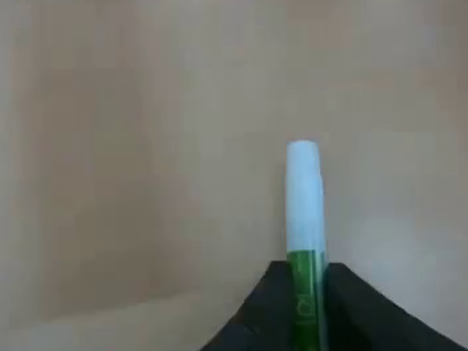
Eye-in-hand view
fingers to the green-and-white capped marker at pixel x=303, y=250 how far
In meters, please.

0.012

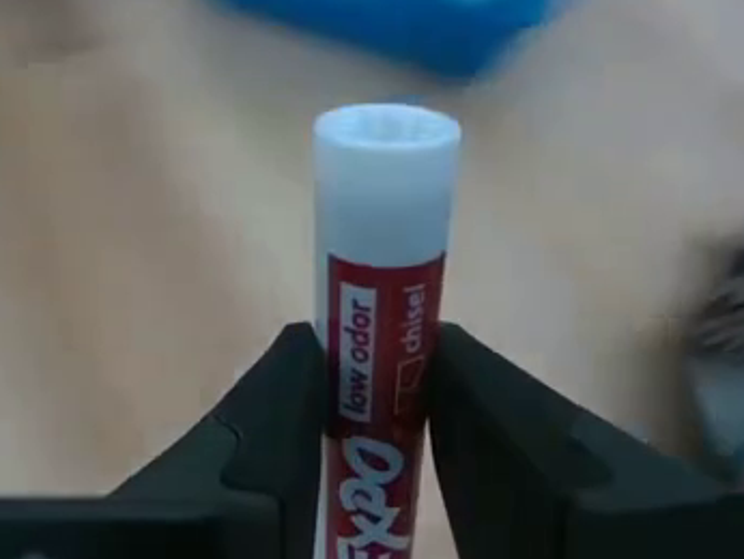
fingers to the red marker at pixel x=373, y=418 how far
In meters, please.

0.017

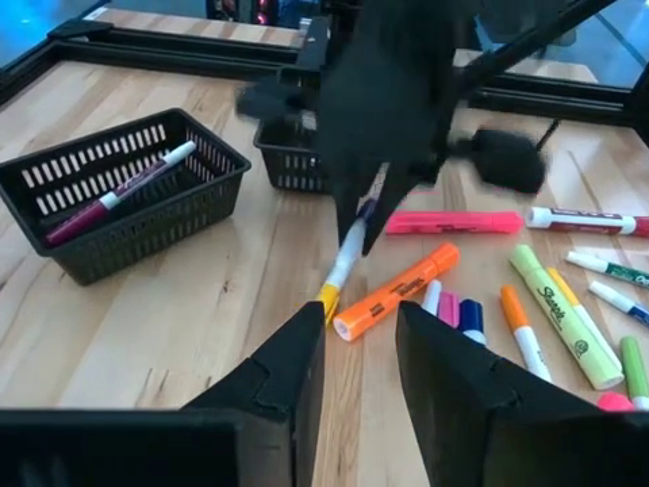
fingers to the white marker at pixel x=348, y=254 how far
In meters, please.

0.201

